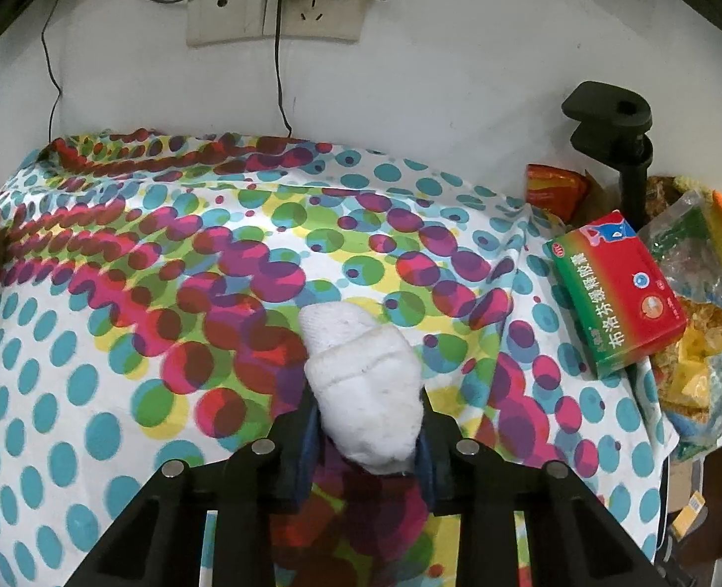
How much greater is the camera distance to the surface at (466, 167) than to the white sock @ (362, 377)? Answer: About 0.180 meters further away.
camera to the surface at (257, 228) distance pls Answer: 0.194 meters or so.
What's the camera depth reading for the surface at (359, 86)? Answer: That's 0.231 meters.
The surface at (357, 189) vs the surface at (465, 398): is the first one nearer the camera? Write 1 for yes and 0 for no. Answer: 0
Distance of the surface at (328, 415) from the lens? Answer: Its depth is about 0.093 meters.
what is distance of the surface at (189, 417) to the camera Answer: 0.112 meters, roughly.
